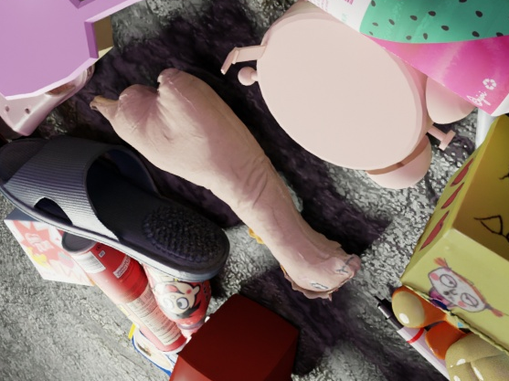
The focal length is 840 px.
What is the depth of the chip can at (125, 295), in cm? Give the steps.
Edge pixels: (65, 231), (179, 350)
True size across the view ≈ 18.3 cm
Apparent size = √((179 − 65)² + (350 − 231)²) = 165 px
Distance from the camera = focal length × true size ÷ apparent size = 840 × 18.3 ÷ 165 = 93.2 cm
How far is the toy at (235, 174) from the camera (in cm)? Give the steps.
Edge pixels: (133, 84), (355, 275)
True size across the view ≈ 26.5 cm
Apparent size = √((355 − 133)² + (275 − 84)²) = 293 px
Distance from the camera = focal length × true size ÷ apparent size = 840 × 26.5 ÷ 293 = 76.0 cm
